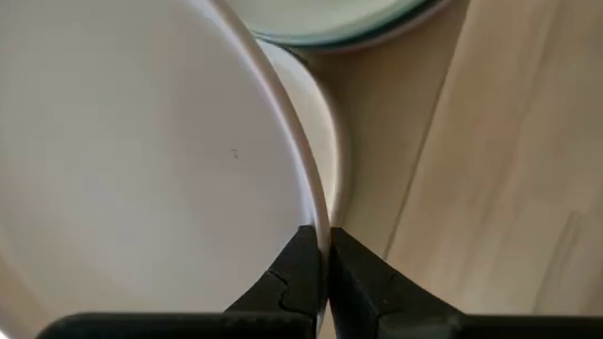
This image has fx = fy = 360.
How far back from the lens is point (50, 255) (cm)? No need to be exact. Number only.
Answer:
16
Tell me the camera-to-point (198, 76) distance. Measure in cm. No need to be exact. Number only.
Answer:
11
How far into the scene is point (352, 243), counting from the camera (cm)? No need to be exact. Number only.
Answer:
9
